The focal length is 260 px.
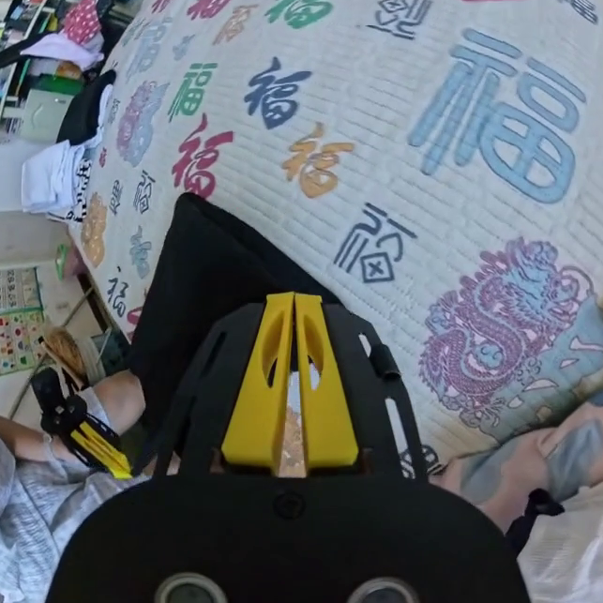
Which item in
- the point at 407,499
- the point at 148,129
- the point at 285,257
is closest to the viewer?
the point at 407,499

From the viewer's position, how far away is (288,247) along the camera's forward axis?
0.238 meters

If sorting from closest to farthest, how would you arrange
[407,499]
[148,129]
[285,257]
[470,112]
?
1. [407,499]
2. [470,112]
3. [285,257]
4. [148,129]

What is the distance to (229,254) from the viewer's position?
24.8 cm

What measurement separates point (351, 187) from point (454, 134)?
0.092 meters

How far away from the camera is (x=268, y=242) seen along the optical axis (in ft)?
0.803

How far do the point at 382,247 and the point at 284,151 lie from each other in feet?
0.418

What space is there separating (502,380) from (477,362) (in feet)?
0.089

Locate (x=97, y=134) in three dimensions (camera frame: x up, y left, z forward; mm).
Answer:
(388, 468, 427)

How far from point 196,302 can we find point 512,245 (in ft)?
0.997

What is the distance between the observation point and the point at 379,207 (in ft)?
0.633

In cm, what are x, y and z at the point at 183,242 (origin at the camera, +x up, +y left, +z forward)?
(6.8, 13.6, 28.1)

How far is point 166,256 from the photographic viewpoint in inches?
11.99

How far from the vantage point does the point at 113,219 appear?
0.421m

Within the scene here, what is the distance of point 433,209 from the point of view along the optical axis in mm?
174

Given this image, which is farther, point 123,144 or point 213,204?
point 123,144

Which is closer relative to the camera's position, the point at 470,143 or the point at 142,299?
the point at 470,143

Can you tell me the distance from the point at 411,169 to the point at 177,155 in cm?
29.2

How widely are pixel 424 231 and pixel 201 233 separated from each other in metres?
0.215

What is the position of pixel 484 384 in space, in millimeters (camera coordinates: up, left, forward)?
(-65, -145, 174)

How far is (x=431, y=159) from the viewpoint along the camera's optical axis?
0.167 meters

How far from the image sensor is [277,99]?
0.710ft
